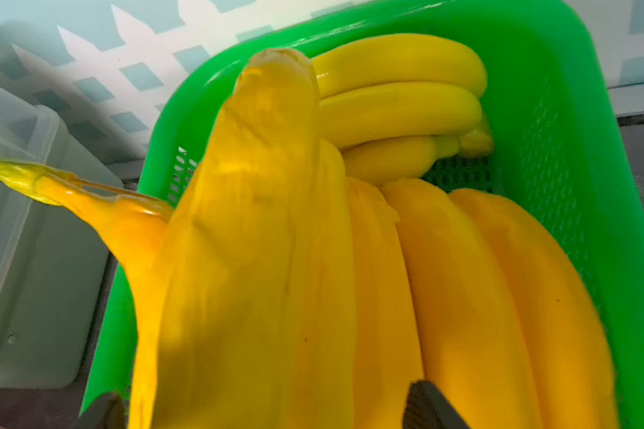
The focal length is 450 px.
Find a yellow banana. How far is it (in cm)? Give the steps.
Position in the image: (467, 318)
Endpoints: (423, 361), (522, 337)
Apparent span = sqrt((522 - 423)^2 + (361 - 337)^2) = 102 px
Physical span ≈ 3.7 cm
Depth = focal length * physical span / apparent span = 450 * 3.7 / 102 = 16.3 cm
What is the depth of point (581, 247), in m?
0.193
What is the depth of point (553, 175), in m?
0.224
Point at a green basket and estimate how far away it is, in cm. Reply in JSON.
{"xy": [560, 166], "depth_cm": 21.7}
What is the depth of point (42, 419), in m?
0.389
